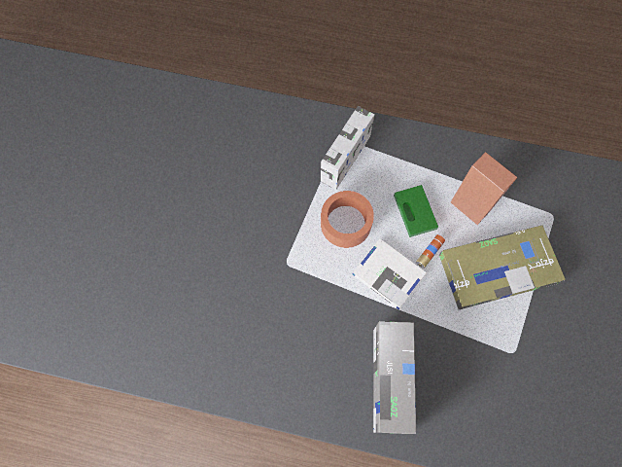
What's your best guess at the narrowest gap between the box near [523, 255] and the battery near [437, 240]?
approximately 0.006 m
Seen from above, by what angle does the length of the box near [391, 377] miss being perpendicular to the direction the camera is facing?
approximately 88°
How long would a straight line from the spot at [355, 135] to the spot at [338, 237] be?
approximately 0.200 m
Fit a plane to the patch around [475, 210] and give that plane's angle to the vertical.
approximately 0°
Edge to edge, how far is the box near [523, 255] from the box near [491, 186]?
approximately 0.039 m
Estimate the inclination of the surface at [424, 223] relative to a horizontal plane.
approximately 0°
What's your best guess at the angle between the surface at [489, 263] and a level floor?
approximately 0°
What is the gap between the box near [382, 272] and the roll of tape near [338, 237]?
approximately 0.022 m
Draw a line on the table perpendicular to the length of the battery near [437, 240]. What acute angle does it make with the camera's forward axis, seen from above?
approximately 51°
